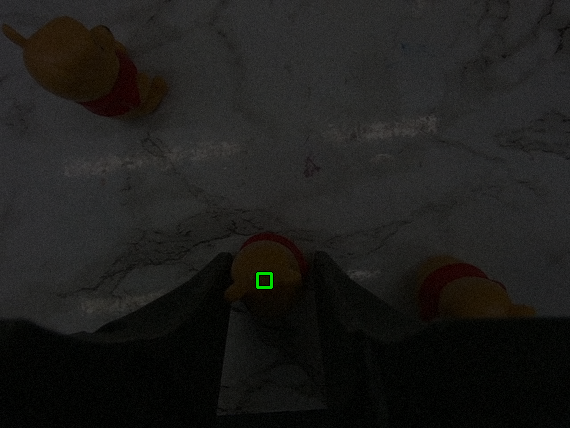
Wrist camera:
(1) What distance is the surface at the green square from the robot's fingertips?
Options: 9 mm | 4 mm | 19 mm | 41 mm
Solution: 41 mm
